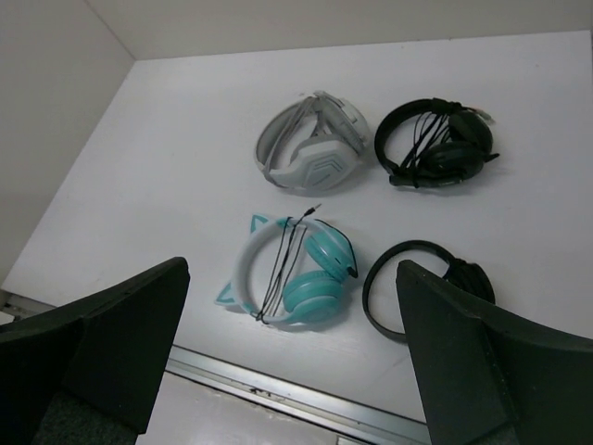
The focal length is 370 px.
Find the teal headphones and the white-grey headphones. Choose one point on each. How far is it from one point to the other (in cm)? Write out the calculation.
Teal headphones: pixel (311, 296), depth ≈ 50.2 cm
White-grey headphones: pixel (326, 157), depth ≈ 58.2 cm
Gap in the image plane ≈ 20.7 cm
Depth gap = 58.2 - 50.2 = 8.0 cm
Straight-line distance = √(gap in the image plane² + depth gap²) = √(20.7² + 8.0²) = 22.2 cm
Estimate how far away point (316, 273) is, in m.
0.519
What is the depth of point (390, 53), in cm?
76.2
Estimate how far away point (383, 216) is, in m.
0.602
